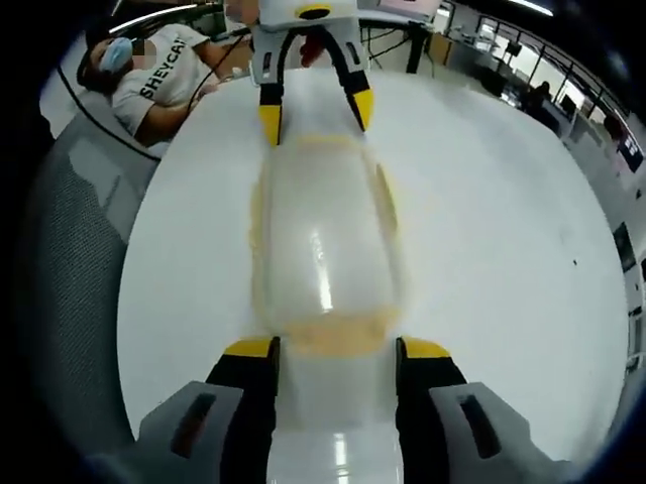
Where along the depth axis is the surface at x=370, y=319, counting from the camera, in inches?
It's about 5.4 inches away.
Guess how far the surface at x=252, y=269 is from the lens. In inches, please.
It's roughly 6.0 inches from the lens.
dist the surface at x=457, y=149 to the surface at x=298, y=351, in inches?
Roughly 11.3 inches.
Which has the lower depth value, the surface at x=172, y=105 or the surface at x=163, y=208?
I'd say the surface at x=163, y=208.
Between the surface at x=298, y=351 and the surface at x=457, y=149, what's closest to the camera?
the surface at x=298, y=351
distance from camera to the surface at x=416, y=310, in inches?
Approximately 5.5 inches.
